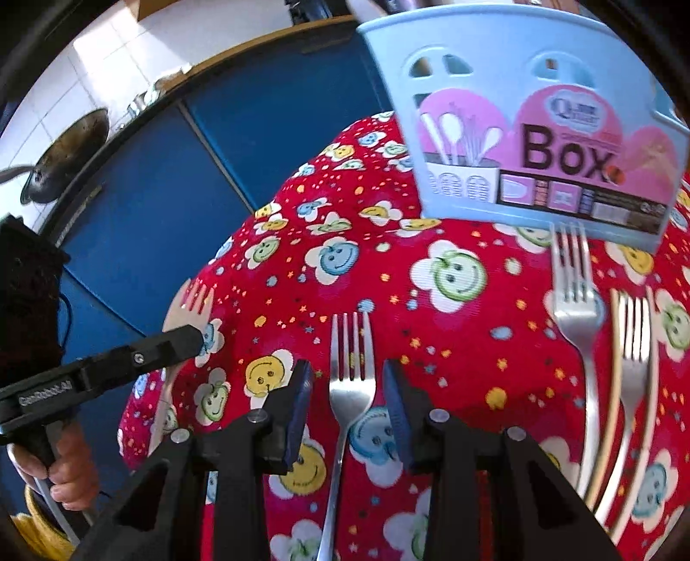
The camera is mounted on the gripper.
Prompt: At what distance from the camera does pixel x=379, y=502 appear (millimetres)?
Response: 83 millimeters.

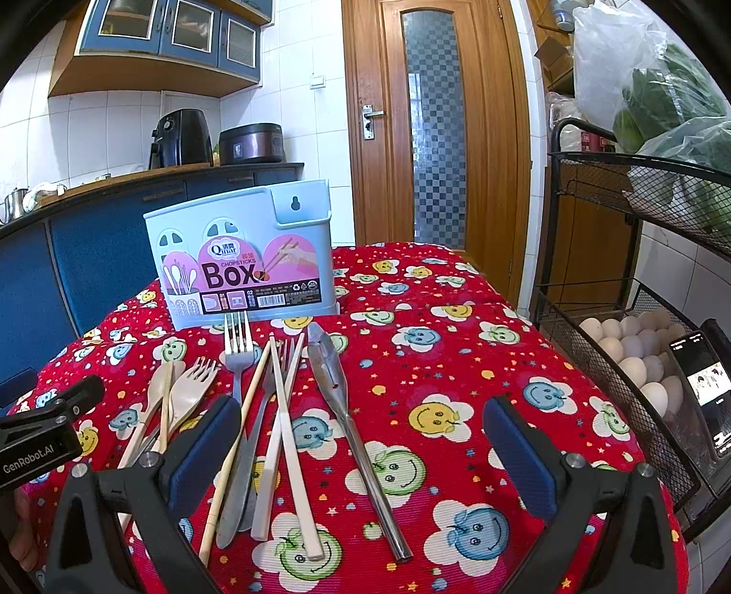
Prompt: At what distance from the camera does pixel x=219, y=128 appear (millimetres)?
Response: 1379 millimeters.

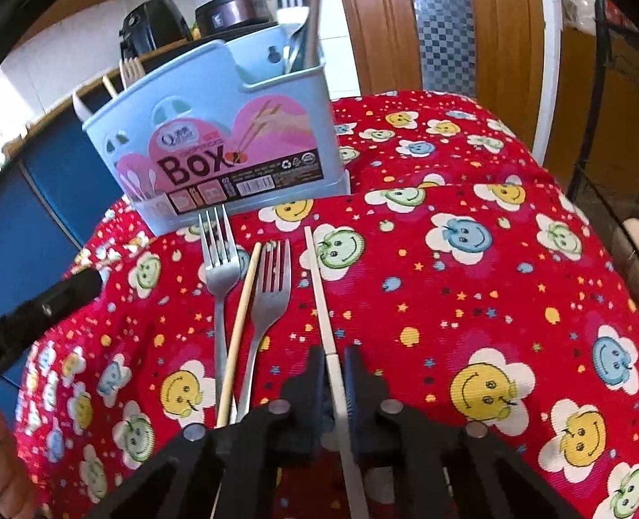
Prompt: At what distance from the camera does pixel x=458, y=204 appear (millimetres)?
Response: 158 millimeters.

